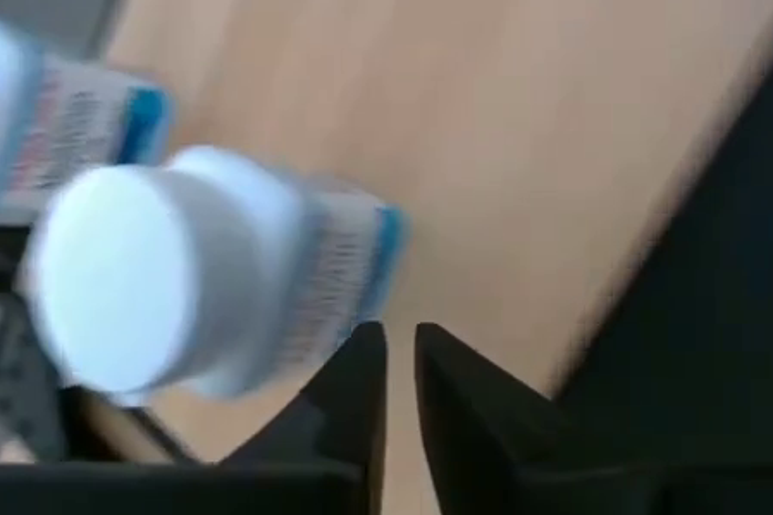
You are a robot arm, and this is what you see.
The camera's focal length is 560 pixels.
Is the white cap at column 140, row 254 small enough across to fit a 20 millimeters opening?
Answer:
Nope
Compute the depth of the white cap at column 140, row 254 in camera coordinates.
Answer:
4 inches
